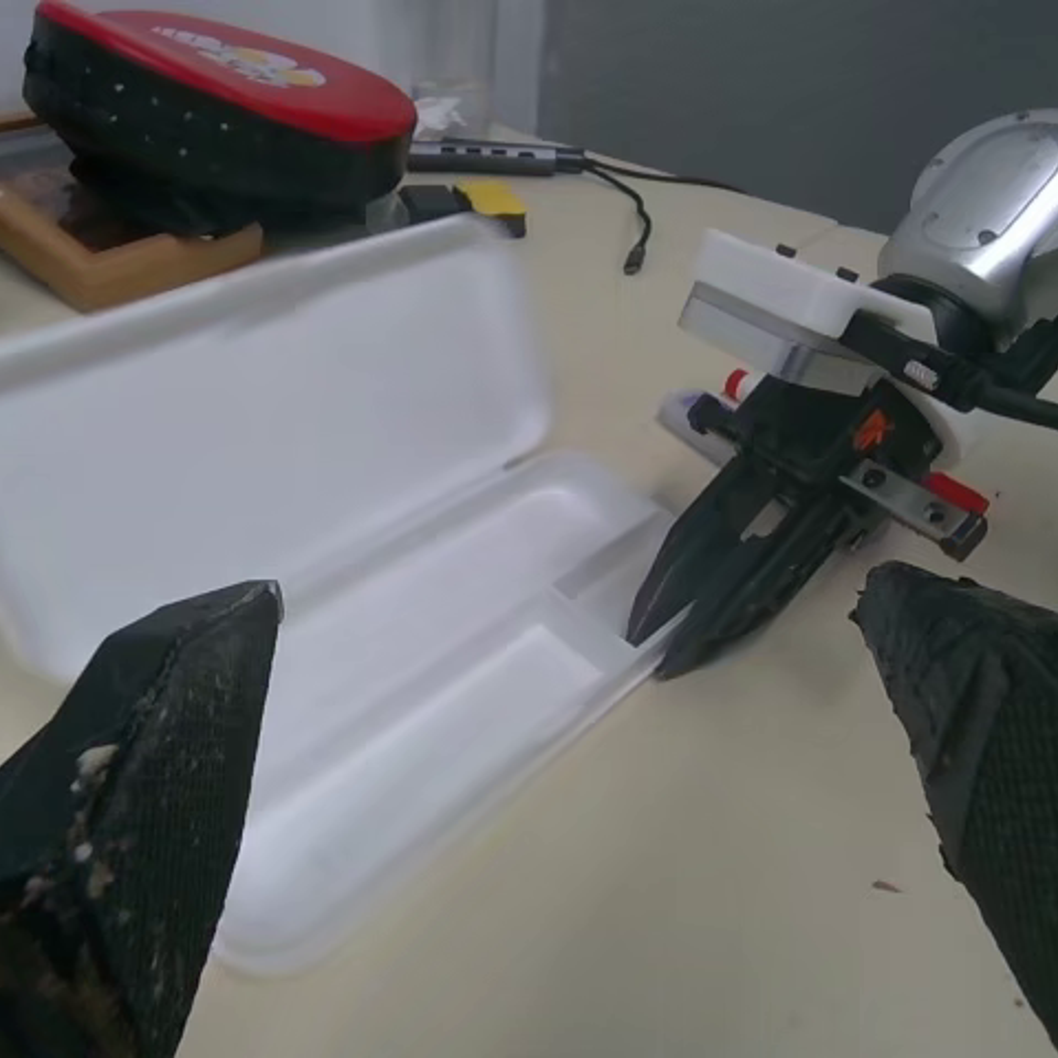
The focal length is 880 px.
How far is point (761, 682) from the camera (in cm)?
27.1
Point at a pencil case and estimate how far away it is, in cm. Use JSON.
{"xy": [311, 552], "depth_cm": 30.8}
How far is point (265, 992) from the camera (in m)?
0.191
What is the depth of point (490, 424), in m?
0.362
